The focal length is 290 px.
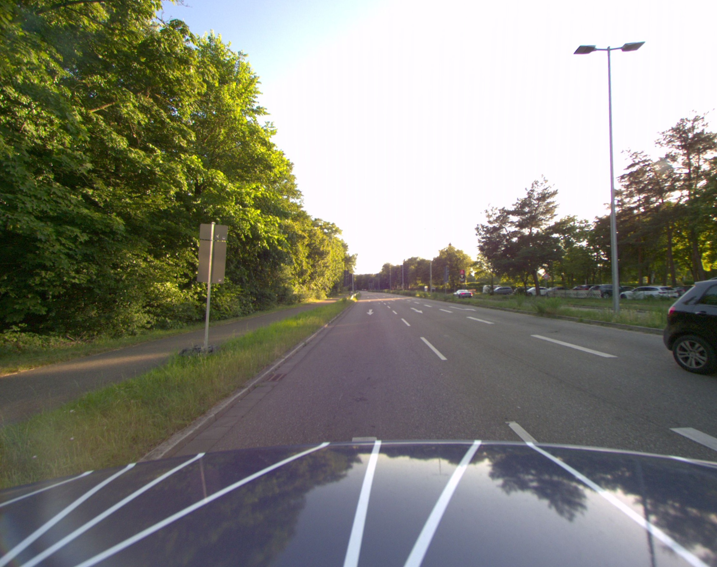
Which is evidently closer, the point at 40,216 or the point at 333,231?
the point at 40,216

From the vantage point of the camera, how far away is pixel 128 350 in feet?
26.8

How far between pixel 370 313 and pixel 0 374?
53.3 feet

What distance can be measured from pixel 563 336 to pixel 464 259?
70.7 metres

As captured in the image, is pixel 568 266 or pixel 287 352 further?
pixel 568 266

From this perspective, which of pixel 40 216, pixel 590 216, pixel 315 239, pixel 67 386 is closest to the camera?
pixel 67 386

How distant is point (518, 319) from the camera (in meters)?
13.3

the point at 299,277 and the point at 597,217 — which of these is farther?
the point at 597,217

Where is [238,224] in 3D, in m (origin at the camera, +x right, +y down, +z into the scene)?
(-4.78, -2.36, 12.39)

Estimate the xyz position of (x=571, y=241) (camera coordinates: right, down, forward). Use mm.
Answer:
(43891, -8508, 57759)

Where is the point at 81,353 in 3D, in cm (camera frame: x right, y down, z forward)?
(-700, 179, 798)

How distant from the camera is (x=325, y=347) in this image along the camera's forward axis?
887cm

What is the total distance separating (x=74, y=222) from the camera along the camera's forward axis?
27.2 ft

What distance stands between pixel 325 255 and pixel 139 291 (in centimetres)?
2713

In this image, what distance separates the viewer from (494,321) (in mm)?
12952

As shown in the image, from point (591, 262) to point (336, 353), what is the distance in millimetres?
53817

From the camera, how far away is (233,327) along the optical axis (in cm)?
1298

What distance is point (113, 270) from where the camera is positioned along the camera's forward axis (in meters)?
10.5

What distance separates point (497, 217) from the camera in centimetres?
3720

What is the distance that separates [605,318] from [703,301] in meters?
6.45

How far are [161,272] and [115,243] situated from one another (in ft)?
5.44

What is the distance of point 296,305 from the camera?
1194 inches

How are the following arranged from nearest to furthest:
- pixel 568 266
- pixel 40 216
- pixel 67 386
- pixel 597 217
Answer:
pixel 67 386 < pixel 40 216 < pixel 597 217 < pixel 568 266
